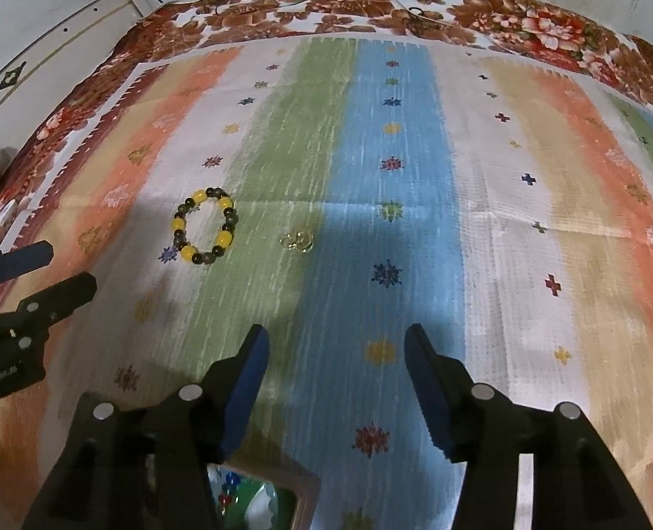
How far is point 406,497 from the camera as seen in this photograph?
14.6cm

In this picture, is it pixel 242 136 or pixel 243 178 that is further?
pixel 242 136

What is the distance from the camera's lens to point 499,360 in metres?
0.185

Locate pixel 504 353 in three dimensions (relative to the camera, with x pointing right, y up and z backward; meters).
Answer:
(0.124, -0.063, -0.187)

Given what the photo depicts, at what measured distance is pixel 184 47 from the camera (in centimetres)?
55.7

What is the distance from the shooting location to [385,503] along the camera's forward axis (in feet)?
0.480

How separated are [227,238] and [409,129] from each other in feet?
0.728

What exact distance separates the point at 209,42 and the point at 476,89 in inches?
22.56

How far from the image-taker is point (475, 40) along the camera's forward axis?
46.0 cm

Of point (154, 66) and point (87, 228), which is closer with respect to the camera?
point (87, 228)

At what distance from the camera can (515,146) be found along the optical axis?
287mm

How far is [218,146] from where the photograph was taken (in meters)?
0.329

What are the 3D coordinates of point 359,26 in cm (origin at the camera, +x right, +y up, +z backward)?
(6.2, 48.6, -49.6)

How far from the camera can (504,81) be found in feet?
1.199

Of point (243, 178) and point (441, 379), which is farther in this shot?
point (243, 178)

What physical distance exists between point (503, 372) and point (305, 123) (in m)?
0.318

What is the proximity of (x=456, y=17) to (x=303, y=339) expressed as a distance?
75.7 cm

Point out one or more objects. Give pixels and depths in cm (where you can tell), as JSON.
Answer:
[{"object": "framed box", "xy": [305, 491]}, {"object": "floral blanket", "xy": [516, 15]}, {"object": "striped cloth", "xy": [592, 233], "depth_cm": 22.3}]
